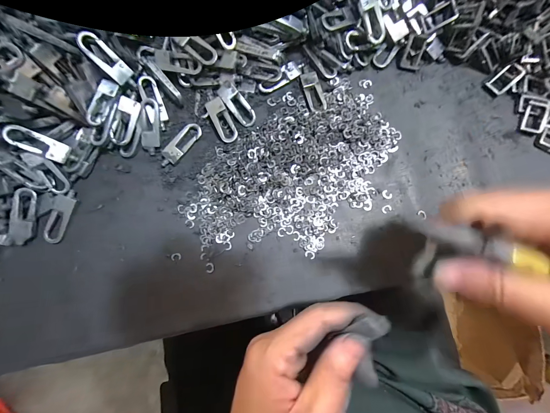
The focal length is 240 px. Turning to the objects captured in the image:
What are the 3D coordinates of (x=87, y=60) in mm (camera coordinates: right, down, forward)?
(-142, -110, 184)

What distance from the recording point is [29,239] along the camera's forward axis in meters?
0.197

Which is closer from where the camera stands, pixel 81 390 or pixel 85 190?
pixel 85 190

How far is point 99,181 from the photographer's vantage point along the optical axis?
0.206 meters

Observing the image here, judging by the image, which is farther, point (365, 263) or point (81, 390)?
point (81, 390)

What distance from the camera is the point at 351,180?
20.6 centimetres

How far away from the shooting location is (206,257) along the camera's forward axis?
19.8cm

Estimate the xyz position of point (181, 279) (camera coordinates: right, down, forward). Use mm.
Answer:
(-78, 60, 203)

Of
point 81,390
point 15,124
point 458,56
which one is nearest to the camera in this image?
point 15,124

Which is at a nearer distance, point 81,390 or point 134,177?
point 134,177

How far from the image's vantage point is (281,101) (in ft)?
0.708

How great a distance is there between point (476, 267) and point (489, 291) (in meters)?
0.012

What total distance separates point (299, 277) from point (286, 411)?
0.283ft

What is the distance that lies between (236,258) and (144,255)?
0.253ft

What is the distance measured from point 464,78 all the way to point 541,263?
7.14 inches

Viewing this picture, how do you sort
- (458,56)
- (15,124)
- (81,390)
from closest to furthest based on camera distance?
(15,124) → (458,56) → (81,390)

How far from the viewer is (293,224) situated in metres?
0.201

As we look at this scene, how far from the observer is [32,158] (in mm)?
191

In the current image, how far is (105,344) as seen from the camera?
190 mm

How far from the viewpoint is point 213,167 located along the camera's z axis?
0.205 metres

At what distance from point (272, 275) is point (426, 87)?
0.212 meters

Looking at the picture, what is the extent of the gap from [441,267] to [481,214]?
0.033 metres

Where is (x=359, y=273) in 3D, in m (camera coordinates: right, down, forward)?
(0.069, 0.055, 0.200)
